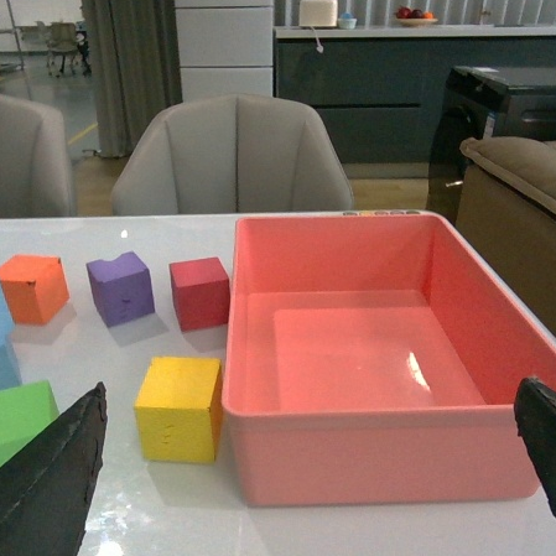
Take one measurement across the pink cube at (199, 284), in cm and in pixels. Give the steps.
Physical span ≈ 7.8 cm
Edge pixels: (196, 260), (205, 327)
Span in pixels = sqrt((205 - 196)^2 + (327 - 260)^2) = 68 px
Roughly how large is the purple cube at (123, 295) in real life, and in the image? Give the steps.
Physical span ≈ 7.2 cm
Edge pixels: (114, 260), (130, 319)
Span in pixels = sqrt((130 - 114)^2 + (319 - 260)^2) = 61 px
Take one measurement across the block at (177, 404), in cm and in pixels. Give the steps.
Physical span ≈ 8.4 cm
Edge pixels: (176, 460), (179, 358)
Span in pixels = sqrt((179 - 176)^2 + (460 - 358)^2) = 102 px
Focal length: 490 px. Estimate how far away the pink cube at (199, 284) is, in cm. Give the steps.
Depth = focal length * physical span / span in pixels = 490 * 7.8 / 68 = 56.2 cm
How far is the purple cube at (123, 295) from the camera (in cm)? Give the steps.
Depth = focal length * physical span / span in pixels = 490 * 7.2 / 61 = 57.8 cm
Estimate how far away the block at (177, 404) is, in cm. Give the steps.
Depth = focal length * physical span / span in pixels = 490 * 8.4 / 102 = 40.4 cm
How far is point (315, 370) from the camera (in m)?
0.511
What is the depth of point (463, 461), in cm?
34.3
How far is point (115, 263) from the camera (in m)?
0.585
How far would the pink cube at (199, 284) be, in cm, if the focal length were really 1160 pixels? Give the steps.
Depth = focal length * physical span / span in pixels = 1160 * 7.8 / 68 = 133.1 cm
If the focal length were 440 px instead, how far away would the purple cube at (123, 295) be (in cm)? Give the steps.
Depth = focal length * physical span / span in pixels = 440 * 7.2 / 61 = 51.9 cm
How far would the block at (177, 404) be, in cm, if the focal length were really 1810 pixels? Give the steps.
Depth = focal length * physical span / span in pixels = 1810 * 8.4 / 102 = 149.1 cm
